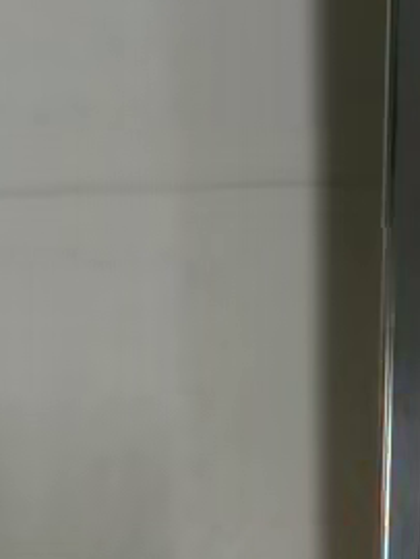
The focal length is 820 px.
The distance between the lens and pixel x=398, y=350 is 21.9 cm.
From the lens, pixel x=17, y=85 is about 18.0 cm away.
The estimated depth of pixel x=261, y=179 from the camera is 20.3 cm.
The camera sees pixel x=7, y=392 at a depth of 20.7 cm.
The camera's distance to pixel x=325, y=220 comes out to 21.1 cm.
The camera's distance to pixel x=327, y=25 comes out to 19.1 cm.
Taking depth into account, pixel x=325, y=220 and pixel x=17, y=85 are 8.2 cm apart.
